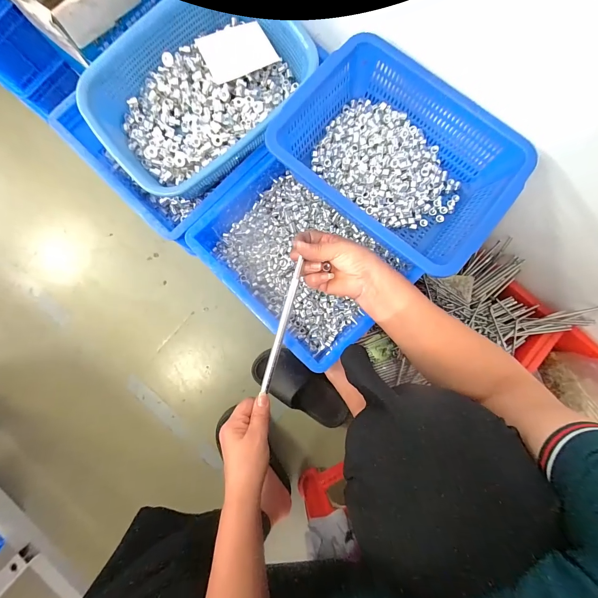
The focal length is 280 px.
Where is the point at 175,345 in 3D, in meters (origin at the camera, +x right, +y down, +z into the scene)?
(-0.324, 0.122, 0.747)

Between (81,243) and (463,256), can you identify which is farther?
(81,243)

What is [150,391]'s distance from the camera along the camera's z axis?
73.5 centimetres

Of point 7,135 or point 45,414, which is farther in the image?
point 7,135

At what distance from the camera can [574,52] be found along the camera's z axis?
1.361ft

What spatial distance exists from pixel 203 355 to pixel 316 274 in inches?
19.06

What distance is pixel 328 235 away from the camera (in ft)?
1.30

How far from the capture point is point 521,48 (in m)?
0.47

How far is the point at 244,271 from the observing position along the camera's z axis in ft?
1.68

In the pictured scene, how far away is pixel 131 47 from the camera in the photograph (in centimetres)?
44.6

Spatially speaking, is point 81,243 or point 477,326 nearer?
point 477,326

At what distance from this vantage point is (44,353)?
2.486 feet

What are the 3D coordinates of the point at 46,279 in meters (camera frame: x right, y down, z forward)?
(-0.679, -0.053, 0.763)

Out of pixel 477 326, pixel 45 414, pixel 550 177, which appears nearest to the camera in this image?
pixel 550 177

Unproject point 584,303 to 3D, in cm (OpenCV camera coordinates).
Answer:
(55.6, 0.9, 55.2)

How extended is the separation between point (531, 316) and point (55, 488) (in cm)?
119.5

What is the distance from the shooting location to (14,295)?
2.462 ft

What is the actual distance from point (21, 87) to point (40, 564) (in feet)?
3.18

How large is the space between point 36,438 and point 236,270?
0.74m

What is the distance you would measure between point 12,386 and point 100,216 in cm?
50.8

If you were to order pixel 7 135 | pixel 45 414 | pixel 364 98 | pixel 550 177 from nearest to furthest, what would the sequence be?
pixel 550 177 → pixel 364 98 → pixel 45 414 → pixel 7 135

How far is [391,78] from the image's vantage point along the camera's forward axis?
423 mm

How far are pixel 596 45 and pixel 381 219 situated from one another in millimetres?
358
